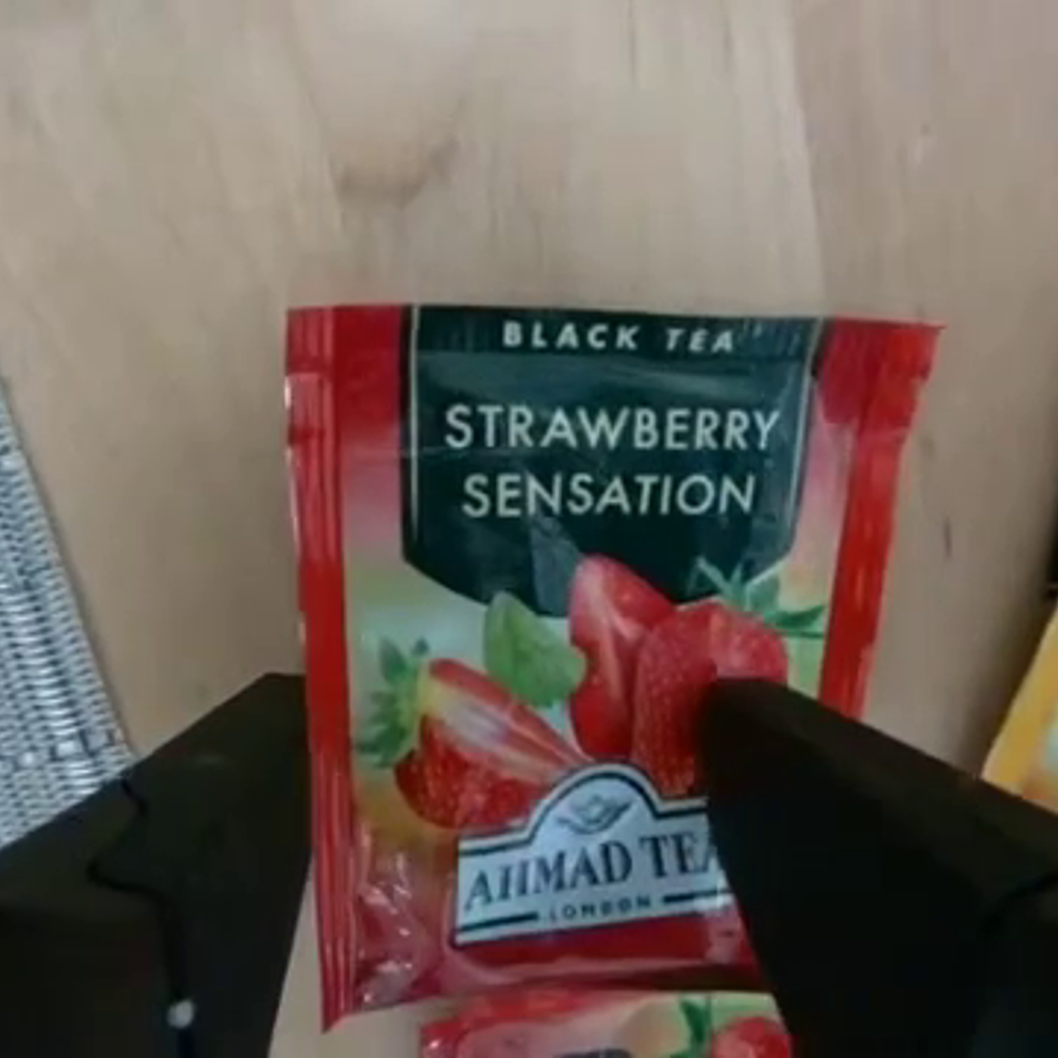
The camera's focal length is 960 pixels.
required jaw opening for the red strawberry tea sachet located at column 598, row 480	2 inches.
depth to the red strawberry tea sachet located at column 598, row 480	4 inches.
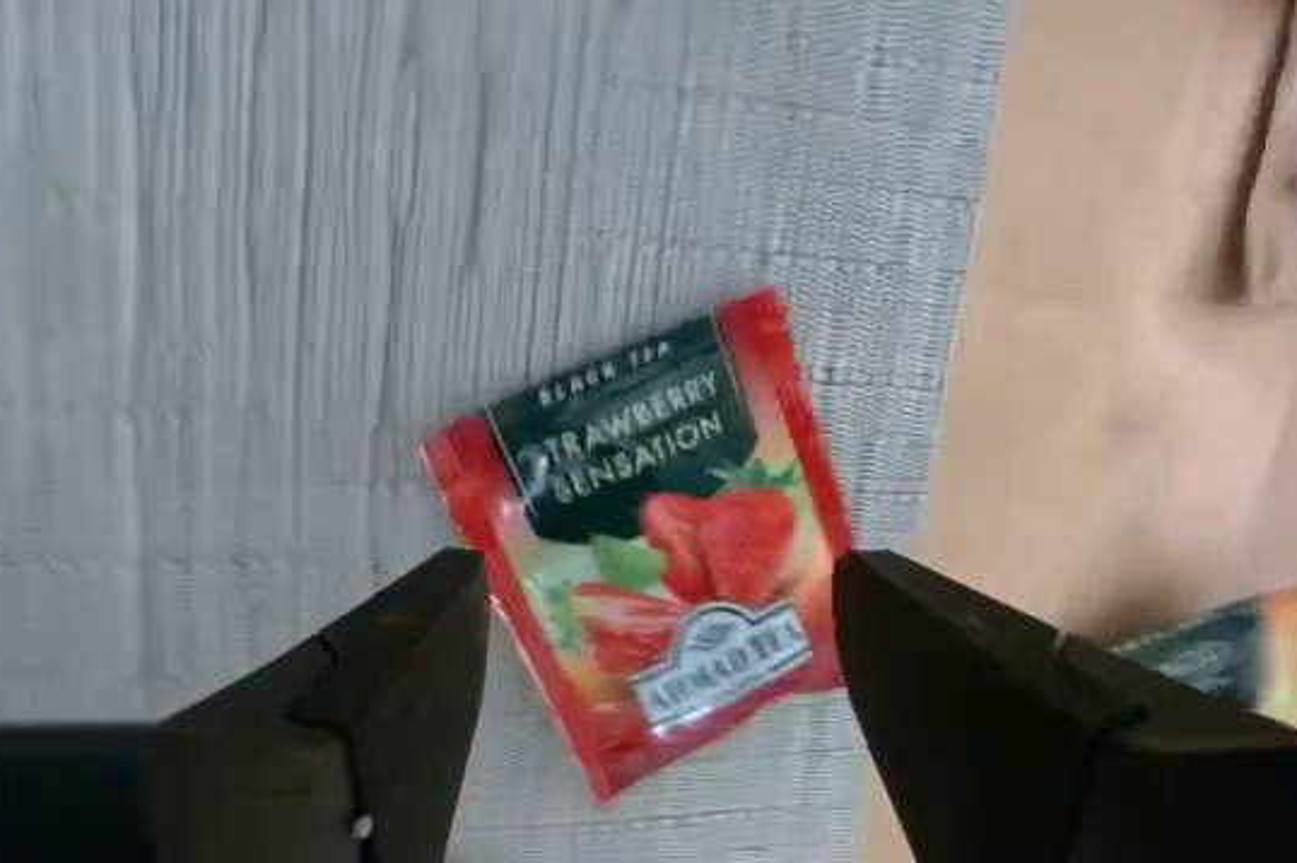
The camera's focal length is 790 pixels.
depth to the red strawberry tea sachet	5 inches.
